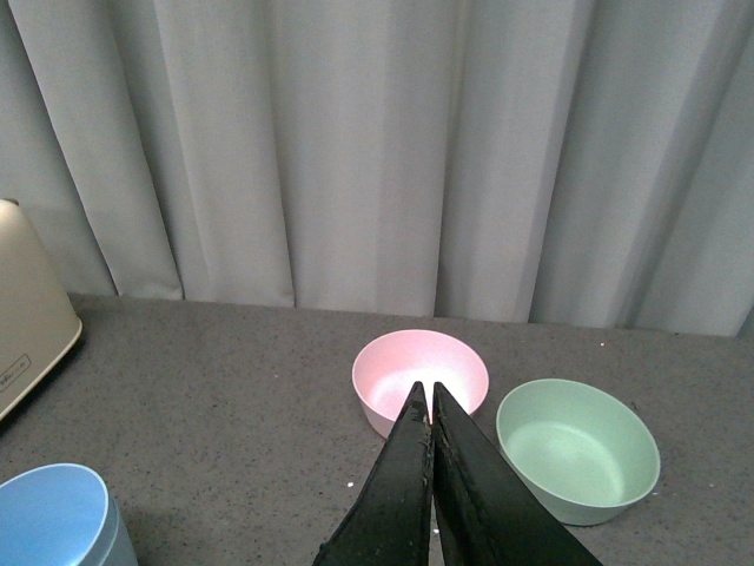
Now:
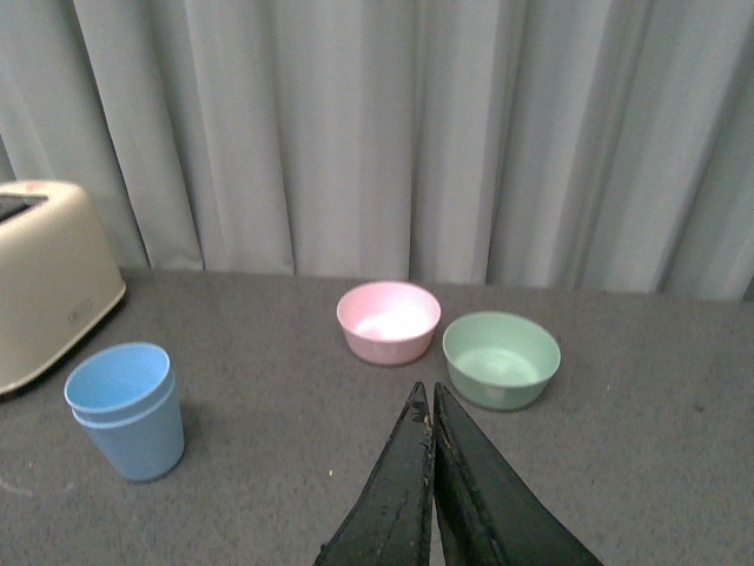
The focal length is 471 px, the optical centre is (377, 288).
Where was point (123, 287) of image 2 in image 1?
[77, 328]
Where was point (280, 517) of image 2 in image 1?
out of view
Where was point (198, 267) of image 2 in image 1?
[176, 295]
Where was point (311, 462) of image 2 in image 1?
out of view
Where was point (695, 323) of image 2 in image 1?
out of view
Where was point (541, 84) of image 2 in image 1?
[620, 75]
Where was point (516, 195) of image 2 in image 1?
[573, 215]
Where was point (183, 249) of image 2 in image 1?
[156, 274]
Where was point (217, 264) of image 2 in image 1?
[199, 293]
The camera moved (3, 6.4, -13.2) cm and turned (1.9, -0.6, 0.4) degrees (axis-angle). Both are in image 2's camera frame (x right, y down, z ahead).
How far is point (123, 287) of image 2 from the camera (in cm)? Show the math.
Same point in image 1: (77, 328)
Lens distortion: small
Without the rotation = (77, 328) rotated by (-1.9, 0.6, -0.4) degrees = (83, 346)
Shift in y = 346 - 287 = 59 px
Pixels from centre = 346 - 288 = 58 px
Depth = (focal length × move down - pixels from centre × move ahead) / shift = (471 × 6.4 - 58 × (-13.2)) / 59 = (3014.4 - (-765.6)) / 59 = 3780 / 59 = 64.1 cm
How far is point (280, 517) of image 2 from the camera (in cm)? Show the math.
Same point in image 1: out of view, so can't triangulate
Depth by eye ≈ 37.6 cm
